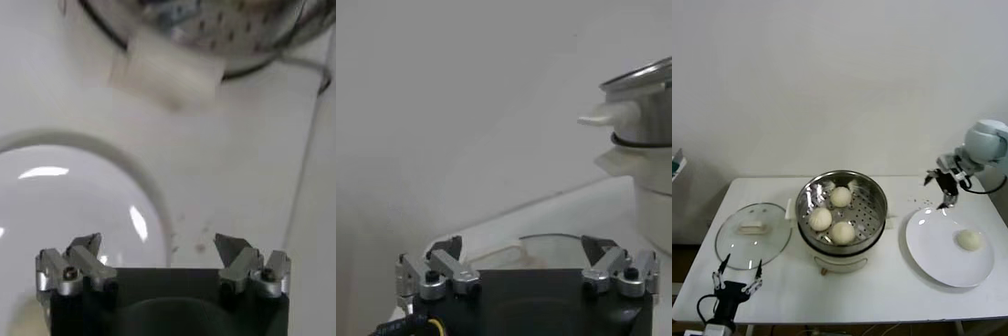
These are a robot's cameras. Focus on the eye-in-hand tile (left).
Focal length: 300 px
Where along the depth axis is the spot at pixel (267,127), counting from the camera? Use cm. -> 51.4 cm
What's the z-distance of the spot at pixel (278,129) from the camera? Use cm. -> 52.1 cm
which is nearer, the plate seen at (31,219) or the spot at pixel (174,121) -> The plate seen at (31,219)
In this picture, how far from the camera is the spot at pixel (306,249)? Use cm. -> 47.8 cm
